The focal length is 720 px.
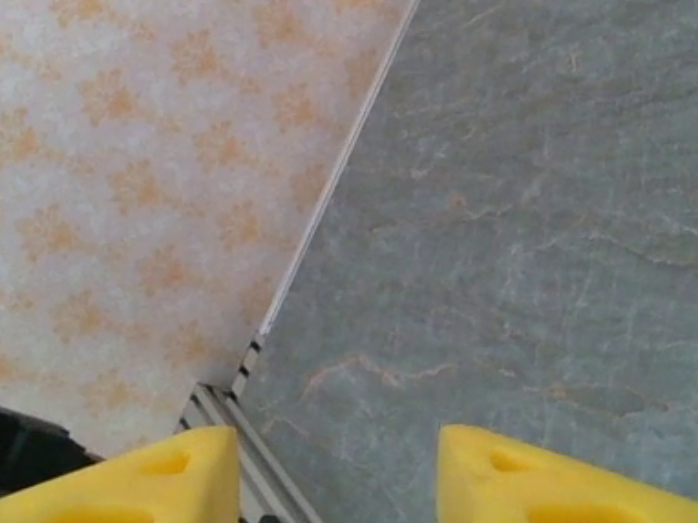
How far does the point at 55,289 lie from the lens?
2.305ft

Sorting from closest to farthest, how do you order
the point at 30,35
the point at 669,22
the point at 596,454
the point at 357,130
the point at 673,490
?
the point at 673,490, the point at 596,454, the point at 669,22, the point at 30,35, the point at 357,130

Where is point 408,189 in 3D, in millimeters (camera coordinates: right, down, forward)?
(52, -64, 624)

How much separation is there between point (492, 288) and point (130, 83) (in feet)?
1.30

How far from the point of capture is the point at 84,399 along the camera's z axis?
0.76 m

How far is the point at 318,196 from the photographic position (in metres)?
0.82

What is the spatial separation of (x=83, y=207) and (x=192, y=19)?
0.699 ft

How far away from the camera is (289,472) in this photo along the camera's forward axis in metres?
0.64

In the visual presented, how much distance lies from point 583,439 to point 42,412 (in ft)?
1.79

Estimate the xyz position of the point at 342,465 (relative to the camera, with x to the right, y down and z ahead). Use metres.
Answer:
(-0.005, 0.162, 0.590)

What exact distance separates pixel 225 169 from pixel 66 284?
19.6cm

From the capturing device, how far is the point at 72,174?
2.204ft

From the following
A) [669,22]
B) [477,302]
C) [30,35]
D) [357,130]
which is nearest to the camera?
[669,22]

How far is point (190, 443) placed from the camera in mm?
85

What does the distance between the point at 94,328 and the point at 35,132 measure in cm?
21.0

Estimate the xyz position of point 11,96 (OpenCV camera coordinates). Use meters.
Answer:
(-0.303, -0.148, 0.622)

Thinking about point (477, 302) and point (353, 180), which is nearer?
point (477, 302)

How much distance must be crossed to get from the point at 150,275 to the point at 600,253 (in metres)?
0.47

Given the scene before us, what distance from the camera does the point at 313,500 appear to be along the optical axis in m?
0.60

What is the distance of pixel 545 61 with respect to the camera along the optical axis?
0.54 metres

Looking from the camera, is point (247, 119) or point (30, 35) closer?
point (30, 35)

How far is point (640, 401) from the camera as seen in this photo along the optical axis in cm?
41.0

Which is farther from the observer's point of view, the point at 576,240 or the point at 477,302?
the point at 477,302
